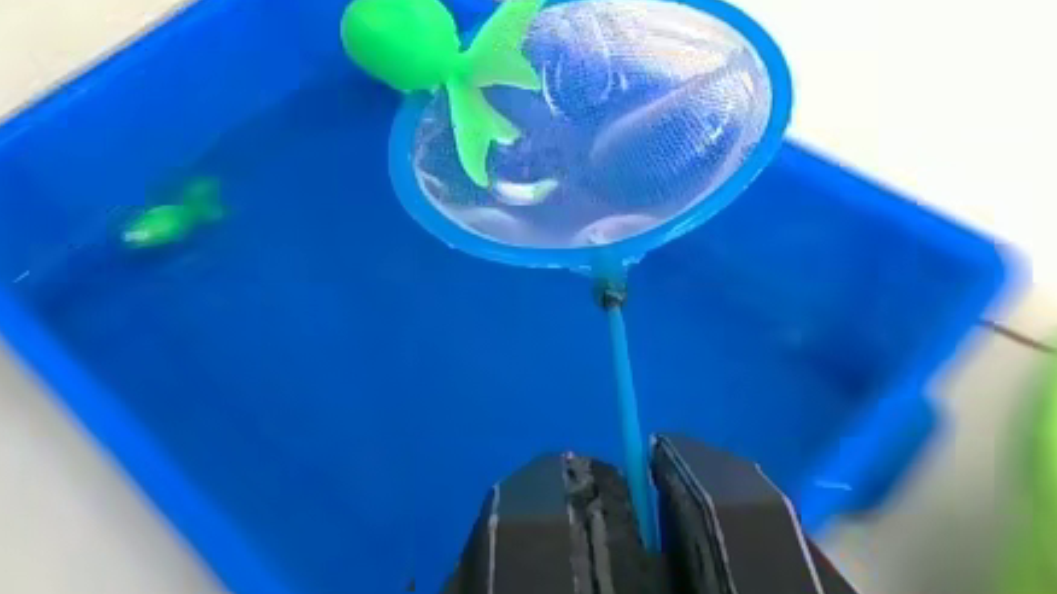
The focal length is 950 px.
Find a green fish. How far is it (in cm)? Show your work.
Pixel: (165, 223)
Opposite edges: (126, 242), (219, 192)
Apparent size = √((219 - 126)² + (242 - 192)²) = 106 px
Actual size ≈ 3.9 cm
Distance = focal length × actual size / apparent size = 950 × 3.9 / 106 = 35.0 cm
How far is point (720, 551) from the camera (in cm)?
6.9
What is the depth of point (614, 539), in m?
0.07
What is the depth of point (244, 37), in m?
0.36
